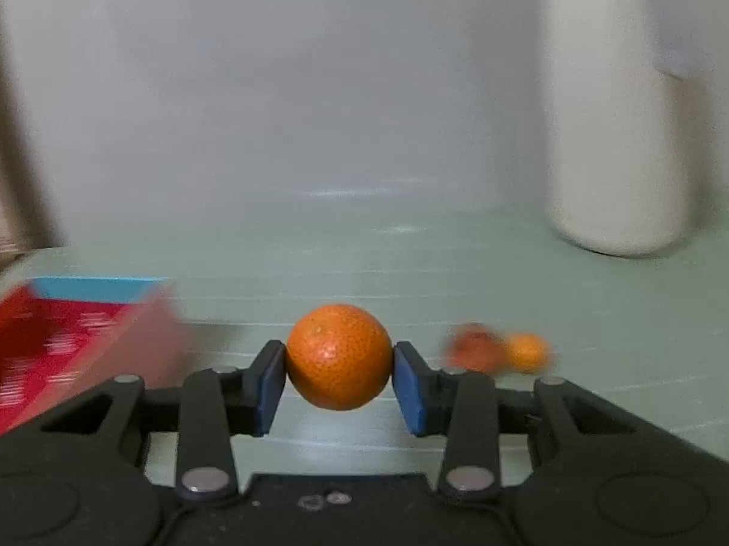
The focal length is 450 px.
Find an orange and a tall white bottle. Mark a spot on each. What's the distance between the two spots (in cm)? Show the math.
Orange: at (338, 348), depth ≈ 11.7 cm
Tall white bottle: at (613, 49), depth ≈ 23.5 cm
Gap across the image ≈ 24.0 cm
Depth gap = 23.5 − 11.7 = 11.8 cm
Total distance = √(gap across the image² + depth gap²) = √(24.0² + 11.8²) = 26.7 cm
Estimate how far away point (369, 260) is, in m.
0.372
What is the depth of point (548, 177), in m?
0.409
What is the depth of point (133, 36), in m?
0.469
